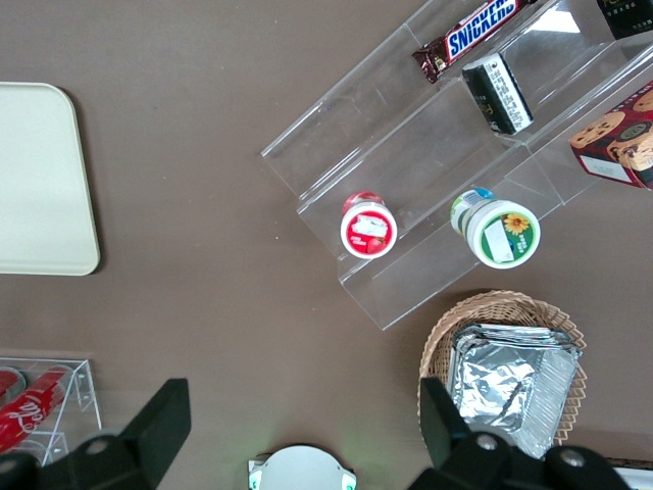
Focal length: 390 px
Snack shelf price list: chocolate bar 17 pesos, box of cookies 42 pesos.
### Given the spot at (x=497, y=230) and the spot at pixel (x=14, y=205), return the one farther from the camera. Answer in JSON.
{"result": "spot at pixel (x=14, y=205)"}

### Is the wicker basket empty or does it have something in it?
It has something in it

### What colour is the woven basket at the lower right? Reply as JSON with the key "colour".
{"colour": "brown"}

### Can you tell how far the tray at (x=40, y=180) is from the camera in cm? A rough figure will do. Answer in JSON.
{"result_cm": 55}

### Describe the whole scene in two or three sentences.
A brown tabletop holds a clear tiered display stand with snacks and small round tubs, a pale flat rectangular tray, and a wicker basket containing a shiny silver packet. Another clear holder with red bottles sits at the lower left. Black gripper parts and a white rounded device show along the bottom edge.

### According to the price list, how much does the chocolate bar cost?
The chocolate bar costs 17 pesos.

